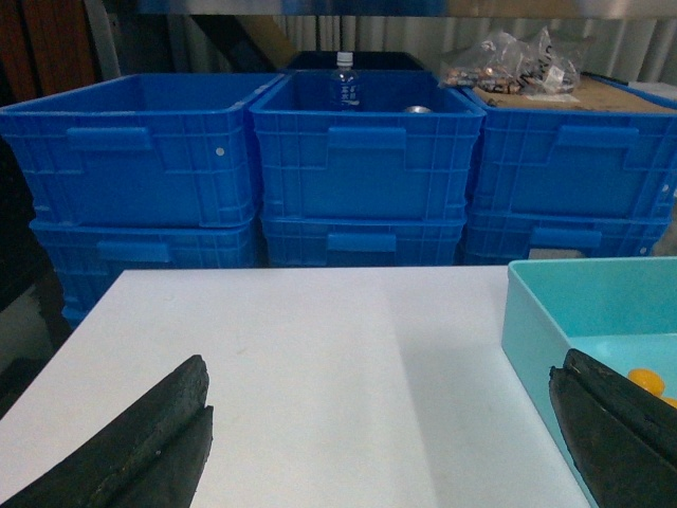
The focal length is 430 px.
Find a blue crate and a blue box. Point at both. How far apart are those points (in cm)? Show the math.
Blue crate: at (379, 163), depth ≈ 58.3 cm
Blue box: at (621, 318), depth ≈ 46.6 cm
Offset in the image plane ≈ 32.3 cm
Depth offset = 58.3 - 46.6 = 11.7 cm
Distance = sqrt(offset in the image plane^2 + depth offset^2) = sqrt(32.3^2 + 11.7^2) = 34.4 cm
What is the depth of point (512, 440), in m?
0.362
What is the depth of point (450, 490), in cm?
32.4
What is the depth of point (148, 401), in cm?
8.3
